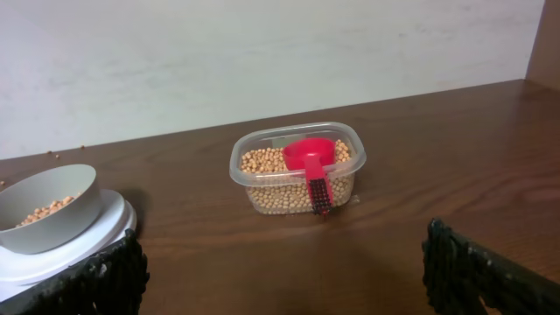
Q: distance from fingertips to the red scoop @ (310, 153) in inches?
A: around 10.1 inches
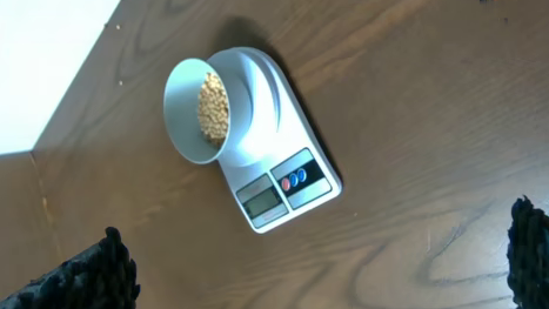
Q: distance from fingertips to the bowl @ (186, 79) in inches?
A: around 15.7 inches
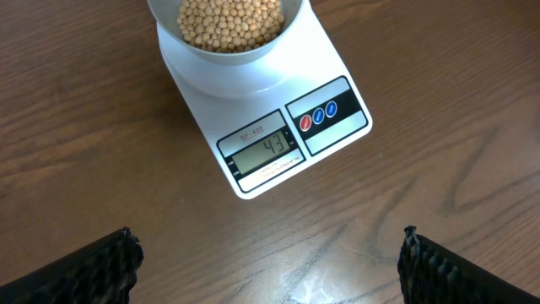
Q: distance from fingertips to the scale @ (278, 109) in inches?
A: around 7.1 inches
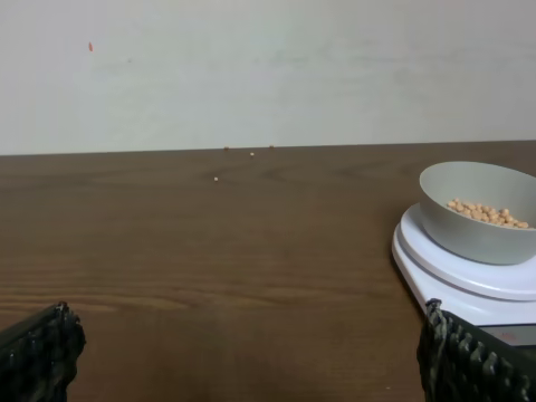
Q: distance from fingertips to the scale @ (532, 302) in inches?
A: around 11.6 inches
